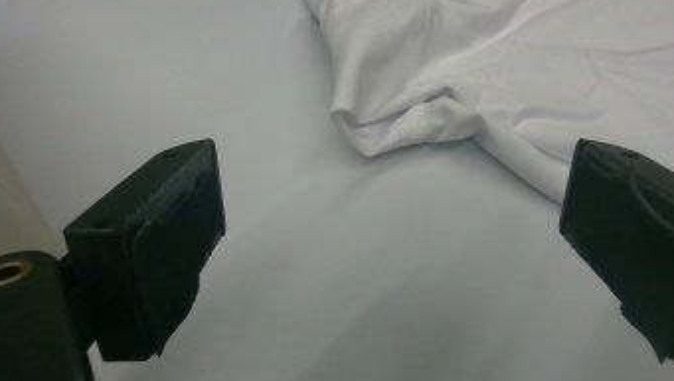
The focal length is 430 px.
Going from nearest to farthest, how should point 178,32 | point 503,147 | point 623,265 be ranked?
point 623,265, point 503,147, point 178,32

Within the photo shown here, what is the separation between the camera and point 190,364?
13.0cm

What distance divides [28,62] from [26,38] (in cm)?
3.0

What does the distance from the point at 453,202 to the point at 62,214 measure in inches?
5.95

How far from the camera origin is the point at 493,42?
0.210 metres

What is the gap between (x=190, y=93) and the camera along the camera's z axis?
0.213m

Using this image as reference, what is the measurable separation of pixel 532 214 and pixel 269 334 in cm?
9.6

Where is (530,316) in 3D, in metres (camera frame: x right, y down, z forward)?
(0.057, 0.037, 0.124)

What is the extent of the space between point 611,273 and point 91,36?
290 mm

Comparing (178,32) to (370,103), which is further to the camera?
(178,32)

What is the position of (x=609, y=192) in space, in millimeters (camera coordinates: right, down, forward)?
(52, 0, 78)

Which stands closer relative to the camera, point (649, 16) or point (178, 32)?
point (649, 16)

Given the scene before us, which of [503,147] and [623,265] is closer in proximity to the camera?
[623,265]

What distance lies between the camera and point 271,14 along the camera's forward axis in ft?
0.828

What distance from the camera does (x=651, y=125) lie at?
0.535ft

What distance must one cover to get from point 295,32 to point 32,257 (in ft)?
0.640

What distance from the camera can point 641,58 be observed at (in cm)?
18.9

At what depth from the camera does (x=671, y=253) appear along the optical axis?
6.5cm

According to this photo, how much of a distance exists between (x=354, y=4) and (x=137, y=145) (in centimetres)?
11.4

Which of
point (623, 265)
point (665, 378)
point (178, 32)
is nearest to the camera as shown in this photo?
point (623, 265)

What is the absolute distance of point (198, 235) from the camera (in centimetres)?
8.8

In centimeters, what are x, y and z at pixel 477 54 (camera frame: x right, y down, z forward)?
(6.9, -6.7, 20.5)

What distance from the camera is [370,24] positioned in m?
0.178
